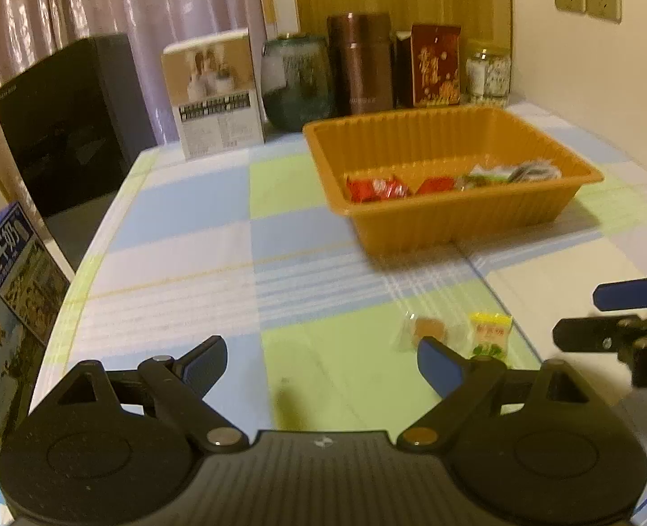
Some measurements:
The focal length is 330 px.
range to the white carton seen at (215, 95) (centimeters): 43.4
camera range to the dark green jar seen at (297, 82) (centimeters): 47.3
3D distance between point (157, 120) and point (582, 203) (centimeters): 151.3
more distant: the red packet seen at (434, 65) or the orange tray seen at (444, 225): red packet
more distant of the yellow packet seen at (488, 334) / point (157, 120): point (157, 120)
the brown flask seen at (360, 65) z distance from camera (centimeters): 48.6
